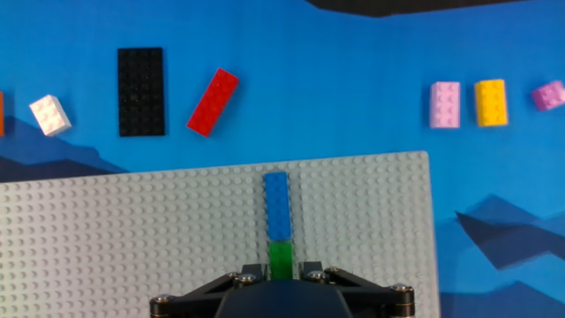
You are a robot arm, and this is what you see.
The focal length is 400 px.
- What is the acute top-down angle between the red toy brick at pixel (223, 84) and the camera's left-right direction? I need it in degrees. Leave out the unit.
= 61
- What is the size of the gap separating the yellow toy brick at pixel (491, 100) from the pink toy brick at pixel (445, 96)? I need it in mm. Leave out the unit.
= 14
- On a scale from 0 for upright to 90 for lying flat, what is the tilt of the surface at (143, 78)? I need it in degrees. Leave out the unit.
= 90
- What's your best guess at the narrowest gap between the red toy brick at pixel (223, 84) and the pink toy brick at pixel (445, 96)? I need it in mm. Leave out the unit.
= 139
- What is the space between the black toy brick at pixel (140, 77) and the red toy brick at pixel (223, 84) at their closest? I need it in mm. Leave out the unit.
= 19
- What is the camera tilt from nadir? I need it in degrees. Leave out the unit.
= 2
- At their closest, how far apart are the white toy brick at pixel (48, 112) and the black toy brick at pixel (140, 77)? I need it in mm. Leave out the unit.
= 35
